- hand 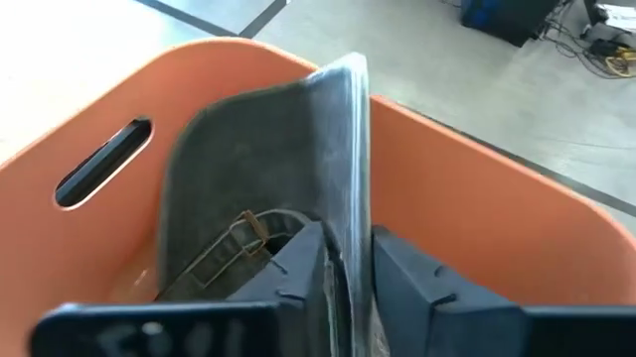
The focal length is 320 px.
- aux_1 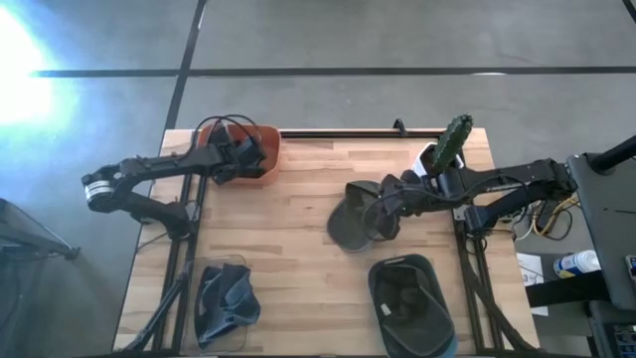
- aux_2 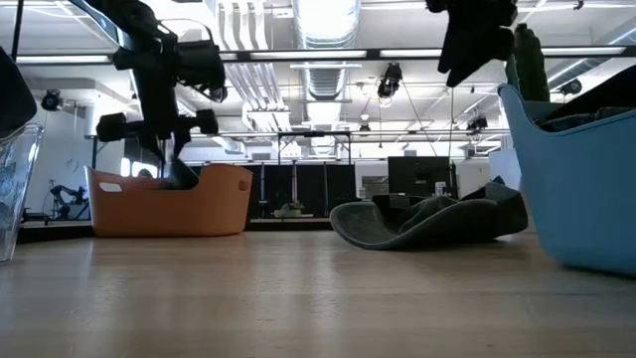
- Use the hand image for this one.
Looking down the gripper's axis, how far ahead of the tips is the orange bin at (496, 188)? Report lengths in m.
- 0.082 m.
